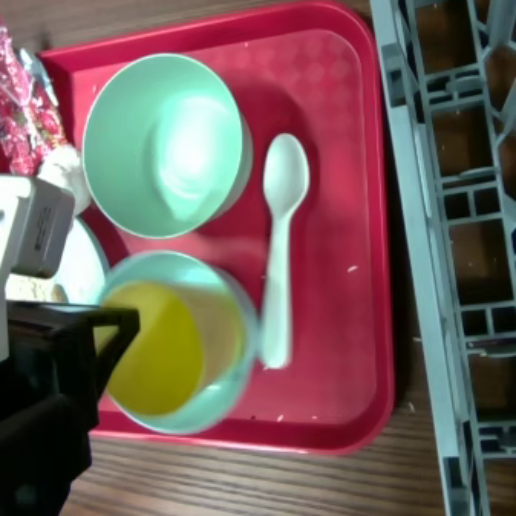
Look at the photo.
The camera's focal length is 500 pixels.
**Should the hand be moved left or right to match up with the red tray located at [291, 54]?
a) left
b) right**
a

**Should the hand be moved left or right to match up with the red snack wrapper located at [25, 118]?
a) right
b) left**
b

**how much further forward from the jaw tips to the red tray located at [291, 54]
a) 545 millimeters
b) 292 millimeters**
b

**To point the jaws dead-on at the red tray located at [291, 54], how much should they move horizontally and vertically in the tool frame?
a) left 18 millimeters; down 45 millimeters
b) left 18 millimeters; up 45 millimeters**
b

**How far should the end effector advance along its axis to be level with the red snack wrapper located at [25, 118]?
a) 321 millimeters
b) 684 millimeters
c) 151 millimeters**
a

